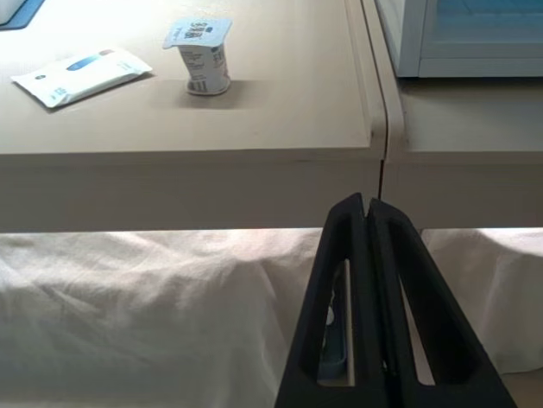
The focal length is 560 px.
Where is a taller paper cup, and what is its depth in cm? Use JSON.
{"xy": [196, 35], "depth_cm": 55.6}
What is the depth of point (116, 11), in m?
0.77
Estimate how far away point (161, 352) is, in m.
0.84
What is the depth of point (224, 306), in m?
0.81
